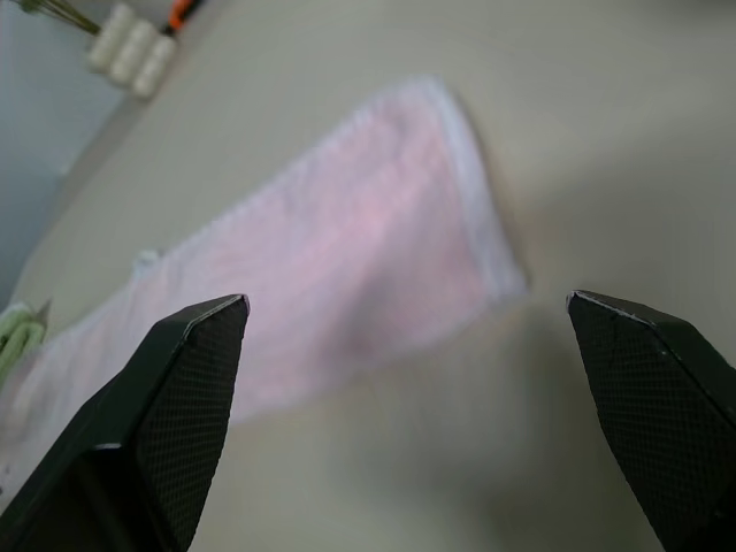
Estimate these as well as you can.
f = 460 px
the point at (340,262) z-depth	175 mm
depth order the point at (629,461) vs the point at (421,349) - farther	the point at (421,349)
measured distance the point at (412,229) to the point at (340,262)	34 mm
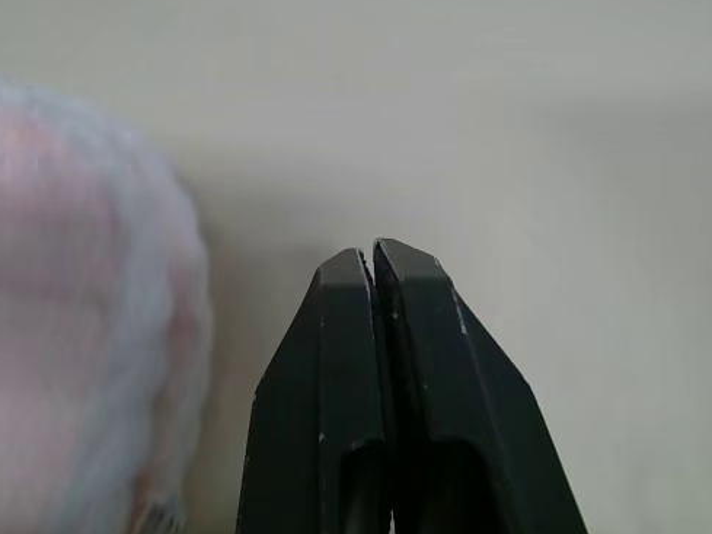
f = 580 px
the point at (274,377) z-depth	66 mm
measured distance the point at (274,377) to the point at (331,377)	7 mm
